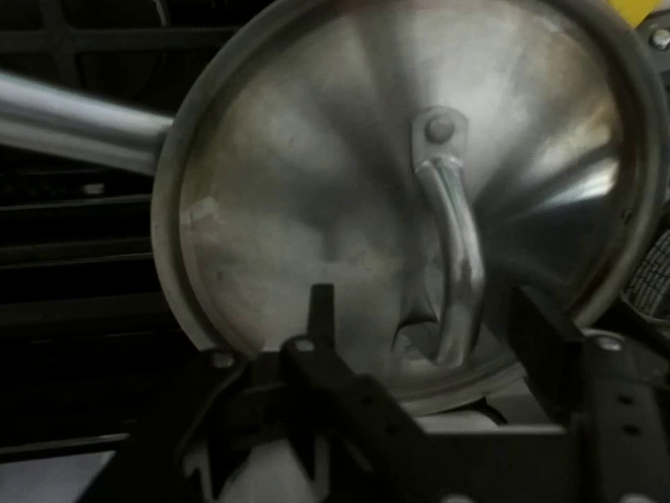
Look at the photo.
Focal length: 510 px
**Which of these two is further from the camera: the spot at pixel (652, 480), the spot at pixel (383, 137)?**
the spot at pixel (383, 137)

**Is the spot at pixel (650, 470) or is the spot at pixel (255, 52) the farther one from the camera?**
the spot at pixel (255, 52)

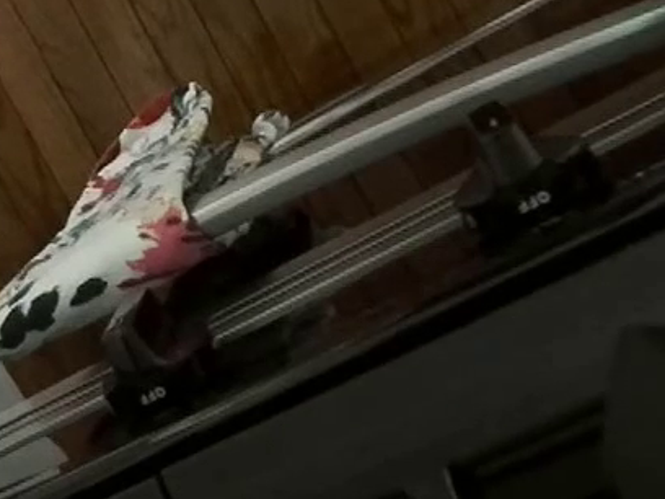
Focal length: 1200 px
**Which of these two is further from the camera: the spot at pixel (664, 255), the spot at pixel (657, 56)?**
the spot at pixel (657, 56)

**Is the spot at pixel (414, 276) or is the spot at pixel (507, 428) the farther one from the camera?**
the spot at pixel (414, 276)

